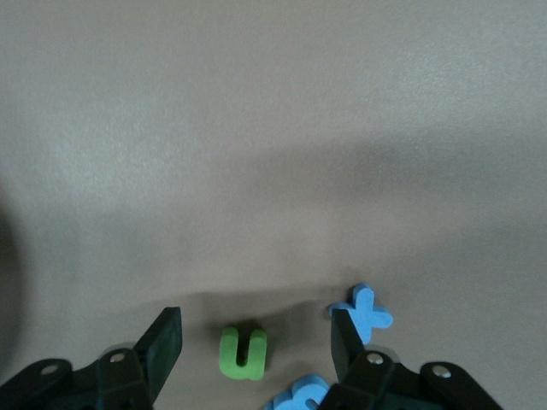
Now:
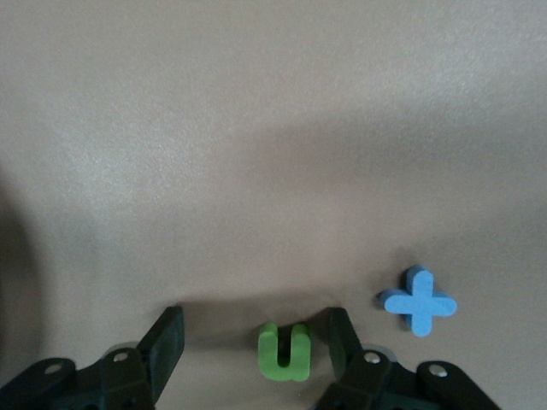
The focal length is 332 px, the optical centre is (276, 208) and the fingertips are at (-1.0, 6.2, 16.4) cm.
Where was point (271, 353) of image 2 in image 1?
[231, 353]
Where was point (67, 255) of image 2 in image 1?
[50, 257]
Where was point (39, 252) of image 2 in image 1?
[24, 252]
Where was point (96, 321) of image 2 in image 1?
[72, 318]
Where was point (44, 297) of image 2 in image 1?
[24, 294]
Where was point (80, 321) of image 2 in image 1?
[57, 318]
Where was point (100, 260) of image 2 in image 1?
[81, 263]
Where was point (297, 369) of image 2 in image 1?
[253, 369]
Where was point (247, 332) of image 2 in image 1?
[210, 334]
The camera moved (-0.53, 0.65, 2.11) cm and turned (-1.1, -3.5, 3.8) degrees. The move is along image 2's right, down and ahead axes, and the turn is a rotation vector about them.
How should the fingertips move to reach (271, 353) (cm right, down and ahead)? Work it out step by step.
Match in image 1: (231, 353)
Lens distortion: small
Without the rotation = (231, 353) rotated by (1.1, 3.5, -3.8) degrees = (261, 347)
Disparity in x = 261 - 271 = -10 px
Pixels from centre = 261 - 276 = -15 px
Depth = (focal length * move right - pixels from centre * move ahead) / disparity = (332 * (-0.53) - (-15) * 2.11) / (-10) = (-175.96 - (-31.65)) / (-10) = -144.31 / (-10) = 14.4 cm
Right of the camera = (x - centre x) * depth / focal length = (271 - 276) * 14.4 / 332 = -0.2 cm
Down from the camera = (y - centre y) * depth / focal length = (353 - 208) * 14.4 / 332 = 6.3 cm
From the fingertips = (right, down, depth) - fingertips = (-0.2, 6.3, 14.4) - (-1.0, 6.2, 16.4) = (0.8, 0.1, -2.0) cm
If I closed now, would that point be between the fingertips? yes
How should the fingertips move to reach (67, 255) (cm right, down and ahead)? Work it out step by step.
Match in image 1: (50, 257)
Lens distortion: small
Without the rotation = (50, 257) rotated by (1.1, 3.5, -3.8) degrees = (82, 262)
Disparity in x = 82 - 67 = 15 px
Pixels from centre = 82 - 276 = -194 px
Depth = (focal length * move right - pixels from centre * move ahead) / disparity = (332 * (-0.53) - (-194) * 2.11) / 15 = (-175.96 - (-409.34)) / 15 = 233.38 / 15 = 15.6 cm
Right of the camera = (x - centre x) * depth / focal length = (67 - 276) * 15.6 / 332 = -9.8 cm
Down from the camera = (y - centre y) * depth / focal length = (255 - 208) * 15.6 / 332 = 2.2 cm
From the fingertips = (right, down, depth) - fingertips = (-9.8, 2.2, 15.6) - (-1.0, 6.2, 16.4) = (-8.8, -4.0, -0.8) cm
If I closed now, would that point be between the fingertips? no
